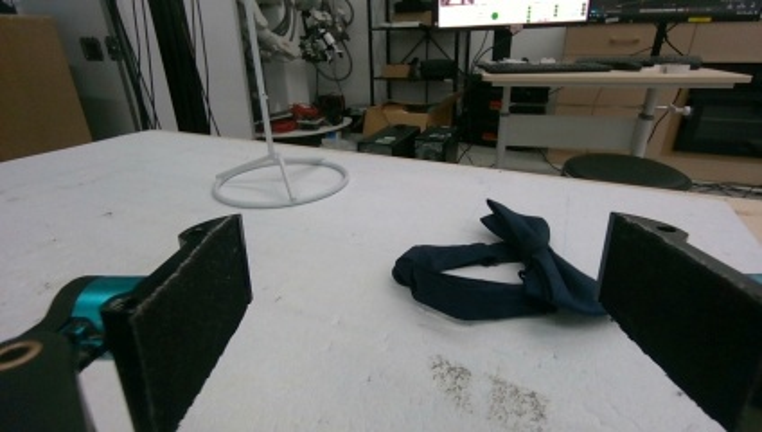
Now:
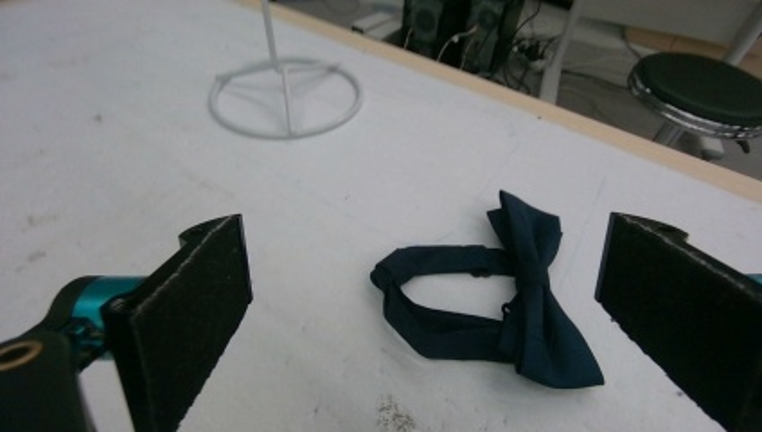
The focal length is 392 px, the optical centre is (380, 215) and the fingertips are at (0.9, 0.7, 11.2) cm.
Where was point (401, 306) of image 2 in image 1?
[430, 280]
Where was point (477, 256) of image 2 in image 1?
[483, 250]
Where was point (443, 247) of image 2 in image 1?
[451, 247]
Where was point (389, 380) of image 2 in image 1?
[433, 345]
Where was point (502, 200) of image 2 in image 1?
[493, 208]
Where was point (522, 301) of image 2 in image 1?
[534, 261]
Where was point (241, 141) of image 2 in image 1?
[247, 212]
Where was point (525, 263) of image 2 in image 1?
[527, 240]
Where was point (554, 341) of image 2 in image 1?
[573, 284]
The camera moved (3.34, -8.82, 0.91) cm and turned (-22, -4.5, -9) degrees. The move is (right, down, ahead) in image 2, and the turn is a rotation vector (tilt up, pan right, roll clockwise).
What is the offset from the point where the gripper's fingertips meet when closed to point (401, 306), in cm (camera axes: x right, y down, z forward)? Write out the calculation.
Match in image 1: (430, 280)
Lens distortion: small
Corrected for the turn = (430, 280) rotated by (22, 4.5, 9) degrees = (463, 138)
Shift in y = 138 − 306 = -168 px
Pixels from centre = 138 − 215 = -77 px
Depth = (focal length × move down − pixels from centre × move ahead) ÷ shift = (392 × (-8.82) − (-77) × 0.91) ÷ (-168) = (-3457.44 − (-70.07)) ÷ (-168) = -3387.37 ÷ (-168) = 20.2 cm
Right of the camera = (x − centre x) × depth ÷ focal length = (401 − 380) × 20.2 ÷ 392 = 1.1 cm
Down from the camera = (y − centre y) × depth ÷ focal length = (306 − 215) × 20.2 ÷ 392 = 4.7 cm
From the fingertips = (right, down, depth) − fingertips = (1.1, 4.7, 20.2) − (0.9, 0.7, 11.2) = (0.2, 4.0, 9.0) cm
Would closing now pinch that exact spot? no
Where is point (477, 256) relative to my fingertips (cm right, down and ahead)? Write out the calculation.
Match in image 1: (483, 250)
Lens distortion: small
Corrected for the turn = (483, 250) rotated by (22, 4.5, 9) degrees = (526, 115)
Shift in y = 115 − 256 = -141 px
Pixels from centre = 115 − 215 = -100 px
Depth = (focal length × move down − pixels from centre × move ahead) ÷ shift = (392 × (-8.82) − (-100) × 0.91) ÷ (-141) = (-3457.44 − (-91)) ÷ (-141) = -3366.44 ÷ (-141) = 23.9 cm
Right of the camera = (x − centre x) × depth ÷ focal length = (477 − 380) × 23.9 ÷ 392 = 5.9 cm
Down from the camera = (y − centre y) × depth ÷ focal length = (256 − 215) × 23.9 ÷ 392 = 2.5 cm
From the fingertips = (right, down, depth) − fingertips = (5.9, 2.5, 23.9) − (0.9, 0.7, 11.2) = (5.0, 1.8, 12.7) cm
Would closing now pinch that exact spot? no
